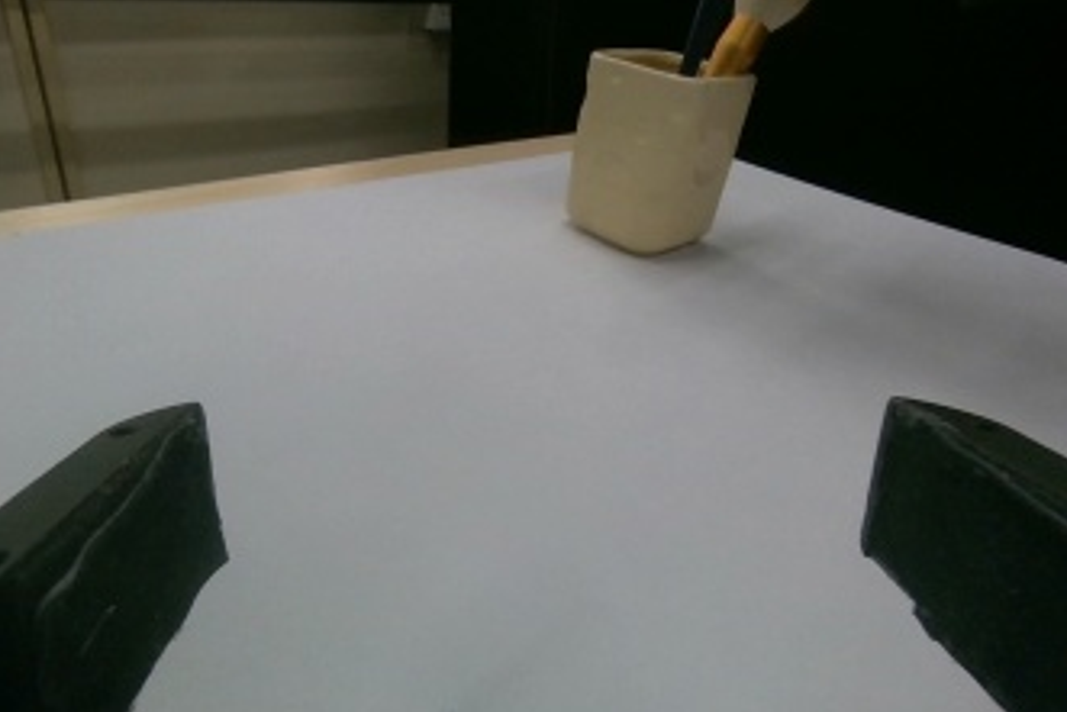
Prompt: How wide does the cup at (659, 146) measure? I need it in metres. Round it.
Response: 0.09 m

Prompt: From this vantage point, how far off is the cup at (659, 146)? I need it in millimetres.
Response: 404 mm

